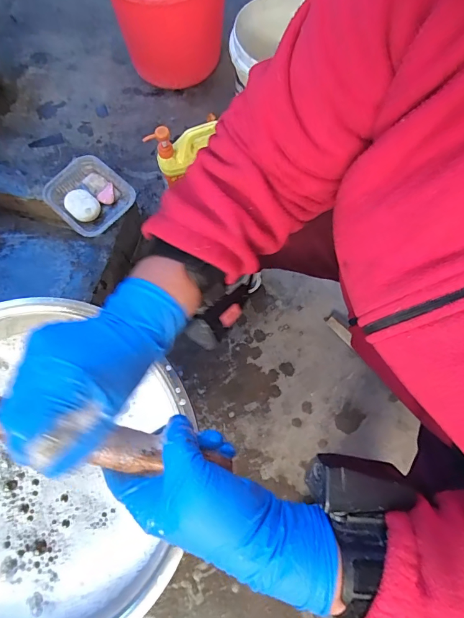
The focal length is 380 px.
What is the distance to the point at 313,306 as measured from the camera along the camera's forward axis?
2.881 ft

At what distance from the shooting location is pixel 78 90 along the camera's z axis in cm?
108.3

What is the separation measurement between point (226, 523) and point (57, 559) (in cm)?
32.1

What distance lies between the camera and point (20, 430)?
230mm

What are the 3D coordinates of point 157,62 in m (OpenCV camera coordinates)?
(-0.202, -0.660, 0.988)

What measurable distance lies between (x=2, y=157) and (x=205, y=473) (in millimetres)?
1088

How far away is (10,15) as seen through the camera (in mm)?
1142

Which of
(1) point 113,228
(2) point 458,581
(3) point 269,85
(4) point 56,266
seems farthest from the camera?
(4) point 56,266

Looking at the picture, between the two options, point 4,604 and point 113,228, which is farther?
point 113,228

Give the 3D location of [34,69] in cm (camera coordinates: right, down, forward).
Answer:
(-59.8, -72.4, 109.7)

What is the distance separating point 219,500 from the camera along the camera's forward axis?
9.95 inches

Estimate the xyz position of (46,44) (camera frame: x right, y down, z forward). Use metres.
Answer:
(-0.573, -0.816, 1.122)

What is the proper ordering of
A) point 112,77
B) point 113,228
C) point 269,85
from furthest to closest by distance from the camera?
point 112,77 → point 113,228 → point 269,85

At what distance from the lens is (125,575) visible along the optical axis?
44.5cm

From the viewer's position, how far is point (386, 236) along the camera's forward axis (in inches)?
10.08

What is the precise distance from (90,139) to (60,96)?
0.195 meters

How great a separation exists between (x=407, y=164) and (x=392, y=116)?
30 millimetres

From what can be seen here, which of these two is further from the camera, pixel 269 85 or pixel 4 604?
pixel 4 604

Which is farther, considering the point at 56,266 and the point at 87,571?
the point at 56,266

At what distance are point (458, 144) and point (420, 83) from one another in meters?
0.038

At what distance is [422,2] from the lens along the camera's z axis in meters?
0.177

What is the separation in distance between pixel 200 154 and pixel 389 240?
0.180 m

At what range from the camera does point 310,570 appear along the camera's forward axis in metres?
0.245
